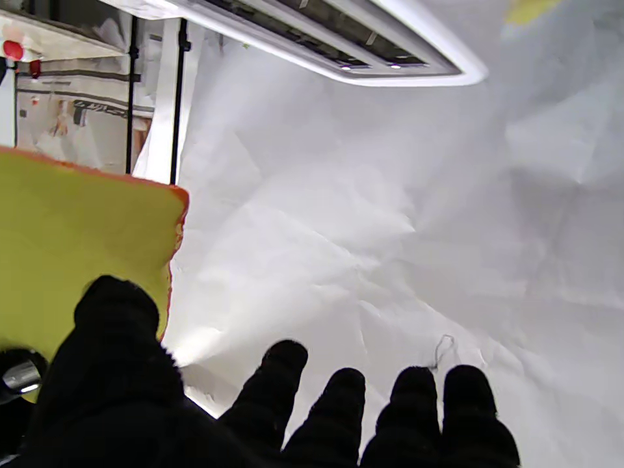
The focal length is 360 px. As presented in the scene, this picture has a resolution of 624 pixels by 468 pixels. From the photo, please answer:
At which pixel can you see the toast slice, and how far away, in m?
[40, 240], 0.161 m

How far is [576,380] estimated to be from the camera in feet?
1.83

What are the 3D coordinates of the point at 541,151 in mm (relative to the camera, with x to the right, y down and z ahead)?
(431, -154, 680)

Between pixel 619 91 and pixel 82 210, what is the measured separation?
0.80 m

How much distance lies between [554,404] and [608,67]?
1.876ft

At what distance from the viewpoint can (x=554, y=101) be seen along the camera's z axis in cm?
66.9

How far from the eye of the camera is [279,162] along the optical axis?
2.880 feet

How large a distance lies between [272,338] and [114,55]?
4.663 ft

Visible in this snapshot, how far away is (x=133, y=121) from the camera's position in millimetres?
1466

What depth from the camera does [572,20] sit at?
2.167ft

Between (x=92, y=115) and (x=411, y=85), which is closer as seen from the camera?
(x=411, y=85)

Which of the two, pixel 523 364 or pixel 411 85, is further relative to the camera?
pixel 523 364

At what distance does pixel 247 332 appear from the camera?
3.308 ft

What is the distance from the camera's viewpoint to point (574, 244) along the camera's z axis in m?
0.61

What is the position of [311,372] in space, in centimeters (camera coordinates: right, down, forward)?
(-0.1, 34.1, 85.9)

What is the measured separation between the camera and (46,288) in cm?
16.6

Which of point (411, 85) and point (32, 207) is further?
point (411, 85)

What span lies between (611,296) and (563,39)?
46.5cm
